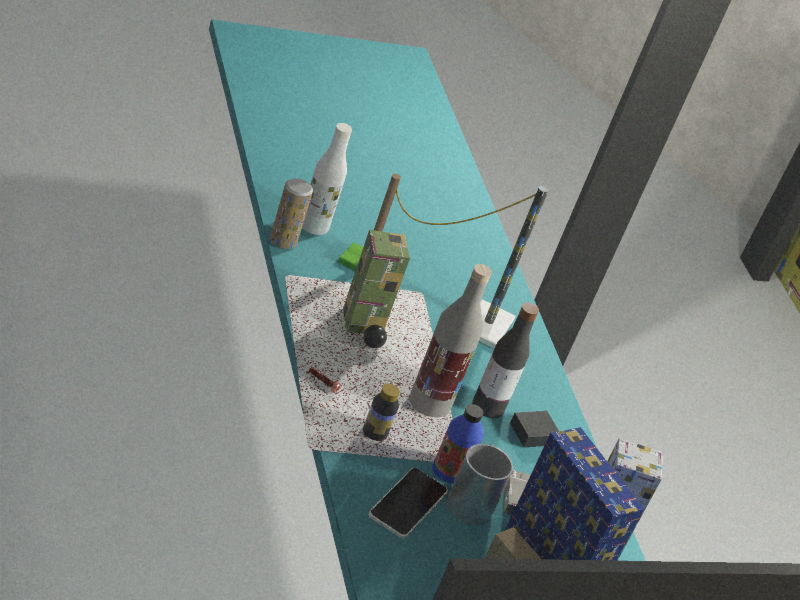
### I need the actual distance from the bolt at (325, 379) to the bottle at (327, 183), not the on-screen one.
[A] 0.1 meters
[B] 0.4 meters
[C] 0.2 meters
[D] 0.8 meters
B

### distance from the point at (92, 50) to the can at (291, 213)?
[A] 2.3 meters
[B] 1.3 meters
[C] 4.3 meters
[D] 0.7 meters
A

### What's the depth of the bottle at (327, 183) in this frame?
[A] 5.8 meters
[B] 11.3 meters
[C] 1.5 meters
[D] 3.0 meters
D

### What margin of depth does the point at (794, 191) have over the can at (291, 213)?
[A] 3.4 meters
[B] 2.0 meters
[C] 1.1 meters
B

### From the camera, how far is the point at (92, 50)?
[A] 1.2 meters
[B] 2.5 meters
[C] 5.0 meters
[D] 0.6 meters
C

